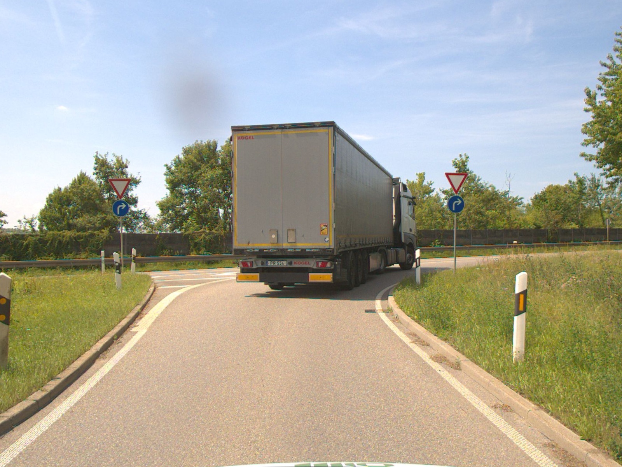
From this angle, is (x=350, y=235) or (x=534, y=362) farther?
(x=350, y=235)

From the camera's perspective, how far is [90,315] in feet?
33.0

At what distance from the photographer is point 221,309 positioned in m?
12.6

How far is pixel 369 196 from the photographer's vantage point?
811 inches

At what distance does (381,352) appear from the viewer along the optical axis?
26.8ft

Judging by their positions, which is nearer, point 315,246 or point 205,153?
point 315,246

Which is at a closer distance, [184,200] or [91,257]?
[91,257]

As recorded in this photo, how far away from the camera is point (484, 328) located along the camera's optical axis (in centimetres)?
872

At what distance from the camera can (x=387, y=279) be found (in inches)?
854

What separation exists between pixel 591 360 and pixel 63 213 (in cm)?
5031

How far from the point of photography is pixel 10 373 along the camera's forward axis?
6.21 meters

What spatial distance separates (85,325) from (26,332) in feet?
4.10

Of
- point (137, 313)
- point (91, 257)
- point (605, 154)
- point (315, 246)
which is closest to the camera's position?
point (137, 313)

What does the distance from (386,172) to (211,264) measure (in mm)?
15103

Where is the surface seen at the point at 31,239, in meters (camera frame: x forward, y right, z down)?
(32.55, -14.49, 0.30)

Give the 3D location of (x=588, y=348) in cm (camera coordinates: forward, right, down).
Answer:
(716, 317, 125)

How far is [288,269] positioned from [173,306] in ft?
12.4

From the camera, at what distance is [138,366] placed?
7250mm

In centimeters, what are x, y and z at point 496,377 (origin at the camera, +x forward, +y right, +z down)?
(641, 189, 140)

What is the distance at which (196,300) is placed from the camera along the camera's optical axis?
47.5 feet

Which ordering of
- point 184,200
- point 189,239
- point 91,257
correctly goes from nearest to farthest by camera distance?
point 91,257 < point 189,239 < point 184,200

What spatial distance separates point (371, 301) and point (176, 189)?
40.1m

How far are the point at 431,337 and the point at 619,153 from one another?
17.5 metres
